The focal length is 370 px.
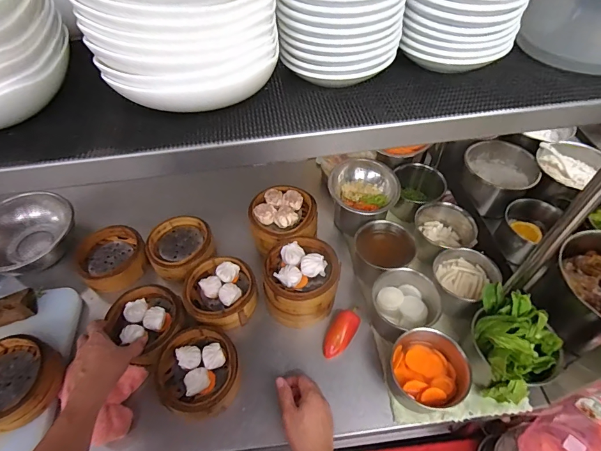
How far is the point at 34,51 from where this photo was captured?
0.296 m

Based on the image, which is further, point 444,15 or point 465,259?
point 465,259

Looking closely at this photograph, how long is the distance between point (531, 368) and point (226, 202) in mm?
851

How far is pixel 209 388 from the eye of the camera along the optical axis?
63.0 cm

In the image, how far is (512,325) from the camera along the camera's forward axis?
23.28 inches

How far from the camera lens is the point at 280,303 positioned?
2.229 ft

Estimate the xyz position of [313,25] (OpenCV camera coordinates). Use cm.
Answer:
(1.1, -17.5, 32.4)

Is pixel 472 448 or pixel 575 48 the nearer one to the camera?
pixel 575 48

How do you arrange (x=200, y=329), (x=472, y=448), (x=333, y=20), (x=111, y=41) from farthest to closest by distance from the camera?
1. (x=472, y=448)
2. (x=200, y=329)
3. (x=333, y=20)
4. (x=111, y=41)

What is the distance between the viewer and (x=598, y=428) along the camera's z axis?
2.463 ft

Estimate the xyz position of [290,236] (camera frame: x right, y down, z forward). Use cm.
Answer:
(-2.2, 2.2, 75.9)

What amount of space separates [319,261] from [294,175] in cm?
50.8

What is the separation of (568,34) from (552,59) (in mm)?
24

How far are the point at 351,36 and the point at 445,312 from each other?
0.584 meters

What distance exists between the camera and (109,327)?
693mm

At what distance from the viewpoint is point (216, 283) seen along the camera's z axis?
2.416 ft

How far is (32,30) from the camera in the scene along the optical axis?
0.973ft

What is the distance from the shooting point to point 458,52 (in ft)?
1.203

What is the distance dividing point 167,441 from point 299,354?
0.270m

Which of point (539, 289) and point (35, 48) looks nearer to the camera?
point (35, 48)

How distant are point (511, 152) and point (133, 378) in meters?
0.930

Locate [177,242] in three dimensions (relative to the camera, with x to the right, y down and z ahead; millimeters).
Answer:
(-294, 41, 867)

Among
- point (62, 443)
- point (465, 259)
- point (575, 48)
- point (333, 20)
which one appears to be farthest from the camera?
point (465, 259)
